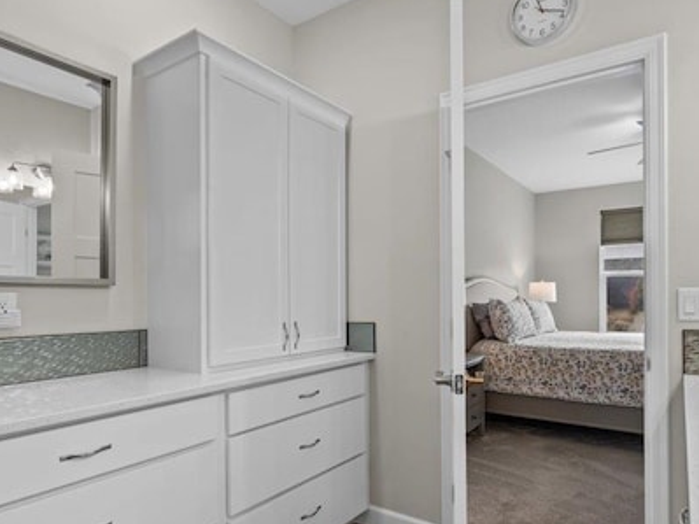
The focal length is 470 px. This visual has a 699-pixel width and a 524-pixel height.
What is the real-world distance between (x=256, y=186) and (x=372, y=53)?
3.52ft

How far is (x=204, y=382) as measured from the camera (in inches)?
66.5

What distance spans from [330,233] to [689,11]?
1741 millimetres

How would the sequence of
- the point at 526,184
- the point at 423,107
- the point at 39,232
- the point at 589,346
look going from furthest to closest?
the point at 526,184, the point at 589,346, the point at 423,107, the point at 39,232

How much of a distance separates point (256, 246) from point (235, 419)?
2.43 ft

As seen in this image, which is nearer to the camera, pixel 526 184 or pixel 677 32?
pixel 677 32

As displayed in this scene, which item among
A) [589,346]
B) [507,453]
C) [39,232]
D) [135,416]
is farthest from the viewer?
[589,346]

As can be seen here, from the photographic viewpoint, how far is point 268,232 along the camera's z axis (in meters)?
2.14

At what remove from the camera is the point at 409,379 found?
232cm

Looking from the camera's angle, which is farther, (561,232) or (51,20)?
(561,232)

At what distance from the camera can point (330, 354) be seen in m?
2.41

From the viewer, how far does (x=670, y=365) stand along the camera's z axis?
1615 millimetres

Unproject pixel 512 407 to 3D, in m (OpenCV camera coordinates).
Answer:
(1.51, 1.35, 4.08)

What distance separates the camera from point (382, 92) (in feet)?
8.35

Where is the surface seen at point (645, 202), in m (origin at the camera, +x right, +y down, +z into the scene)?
(1.15, -0.23, 1.74)

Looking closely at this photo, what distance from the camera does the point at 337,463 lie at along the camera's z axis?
7.12 feet

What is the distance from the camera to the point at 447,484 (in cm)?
212

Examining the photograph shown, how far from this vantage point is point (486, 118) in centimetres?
405

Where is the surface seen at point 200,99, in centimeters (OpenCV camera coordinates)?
(-57, -62, 192)

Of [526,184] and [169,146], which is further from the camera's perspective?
[526,184]

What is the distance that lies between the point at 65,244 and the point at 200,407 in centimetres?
84

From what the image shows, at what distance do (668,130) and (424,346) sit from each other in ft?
4.45

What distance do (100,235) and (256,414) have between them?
0.96 m
